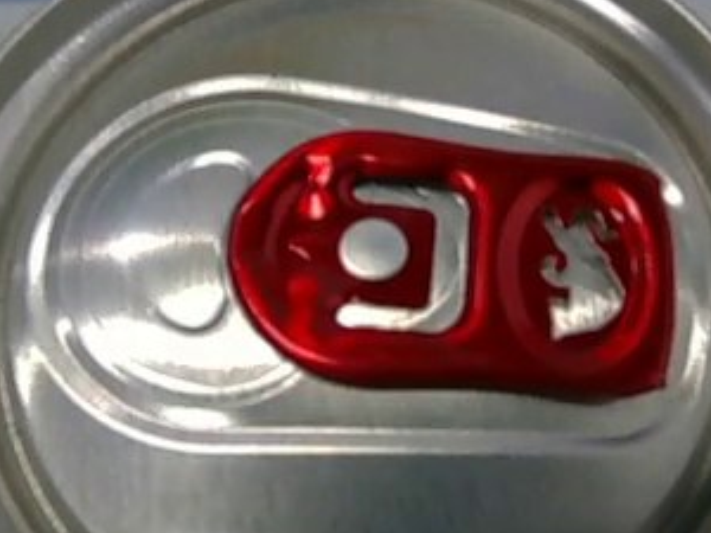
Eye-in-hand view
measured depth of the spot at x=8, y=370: 7.3 centimeters
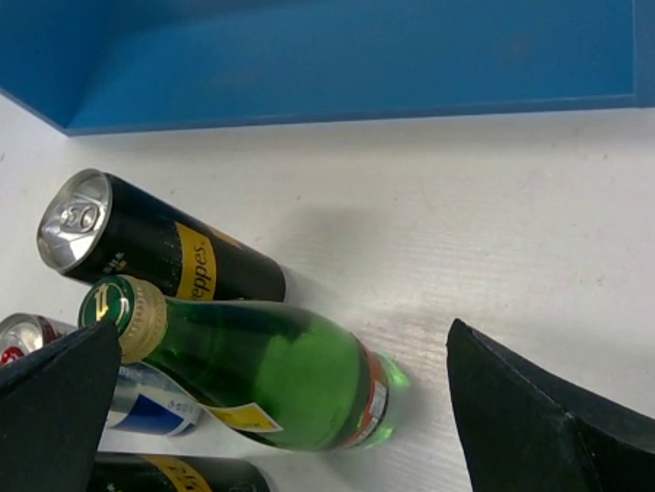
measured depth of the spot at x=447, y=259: 33.8 centimeters
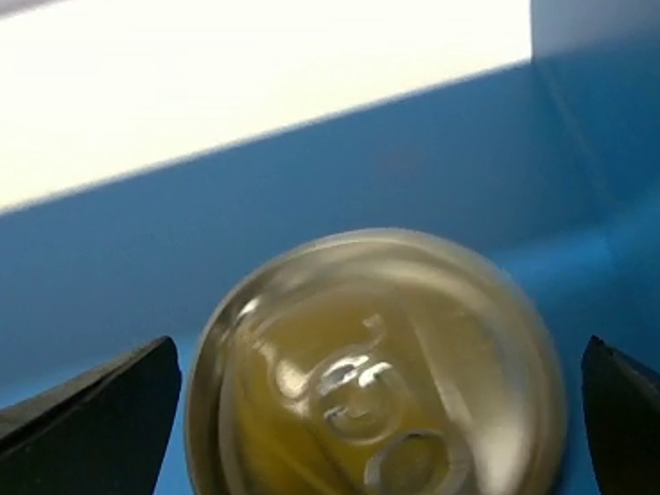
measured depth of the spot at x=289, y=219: 31.2 centimeters
